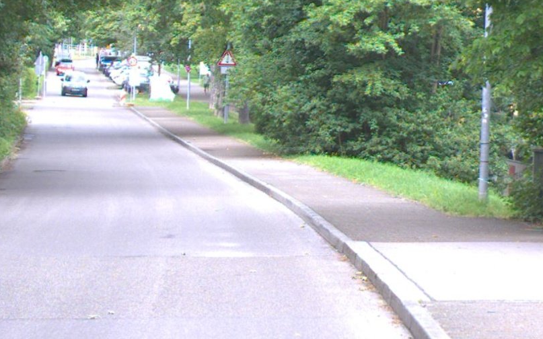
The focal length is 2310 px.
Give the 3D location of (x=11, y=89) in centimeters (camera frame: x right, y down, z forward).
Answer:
(-635, -195, 5653)

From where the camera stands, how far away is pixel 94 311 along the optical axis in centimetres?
1740

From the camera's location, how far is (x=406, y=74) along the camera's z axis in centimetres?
6025

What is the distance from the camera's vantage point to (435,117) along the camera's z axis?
61.1 m

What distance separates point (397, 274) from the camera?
64.8 feet

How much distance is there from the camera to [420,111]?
61352 millimetres

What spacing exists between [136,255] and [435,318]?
29.8ft

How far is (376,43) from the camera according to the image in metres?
59.6

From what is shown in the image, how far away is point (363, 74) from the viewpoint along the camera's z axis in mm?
60708

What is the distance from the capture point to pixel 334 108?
61.8 m

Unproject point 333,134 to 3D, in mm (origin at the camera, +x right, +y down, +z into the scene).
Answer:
(1688, -961, 62574)

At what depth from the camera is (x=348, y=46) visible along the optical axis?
6044cm

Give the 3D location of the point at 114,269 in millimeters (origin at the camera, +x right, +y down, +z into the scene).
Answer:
(-1514, 958, 22343)
